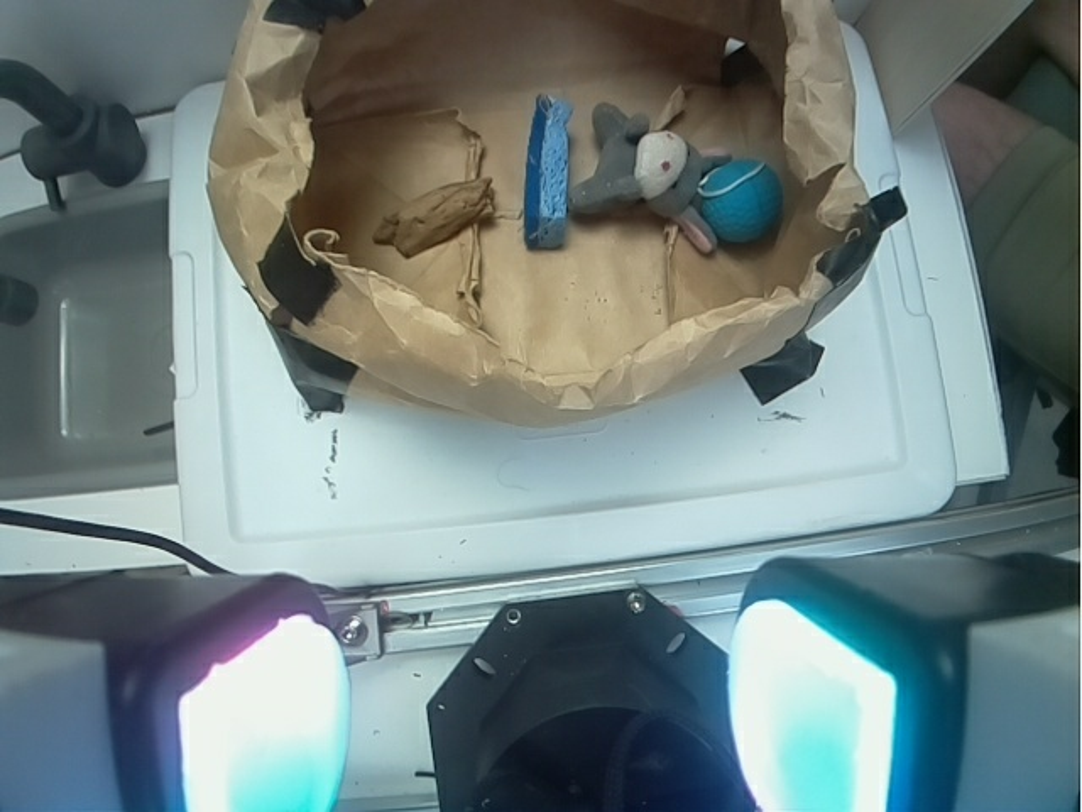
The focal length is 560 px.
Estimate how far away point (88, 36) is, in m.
0.278
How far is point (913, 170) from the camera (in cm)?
30.5
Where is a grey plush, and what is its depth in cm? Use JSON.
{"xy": [639, 170], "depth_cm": 26.7}
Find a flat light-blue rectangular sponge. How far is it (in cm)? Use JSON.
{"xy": [548, 149], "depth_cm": 28.0}
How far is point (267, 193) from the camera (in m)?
0.192
